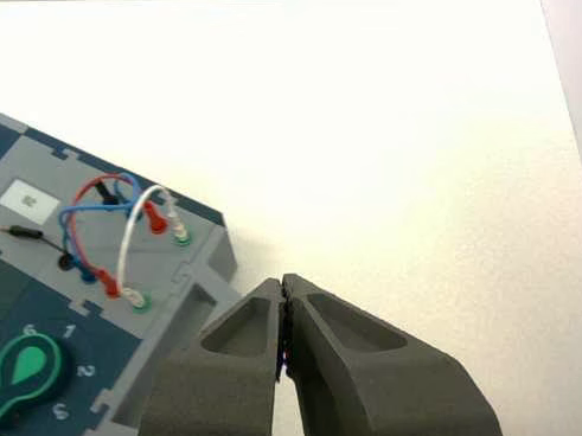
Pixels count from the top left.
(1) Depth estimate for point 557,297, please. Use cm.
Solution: Roughly 43.3cm.
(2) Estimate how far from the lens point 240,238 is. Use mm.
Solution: 462mm, roughly.
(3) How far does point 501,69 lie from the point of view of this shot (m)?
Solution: Somewhere near 0.547m.
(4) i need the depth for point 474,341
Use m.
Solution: The camera is 0.418m from point 474,341.
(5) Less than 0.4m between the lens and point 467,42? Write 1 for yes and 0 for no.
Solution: 0
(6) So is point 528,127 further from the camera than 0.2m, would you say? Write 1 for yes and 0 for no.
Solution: 1
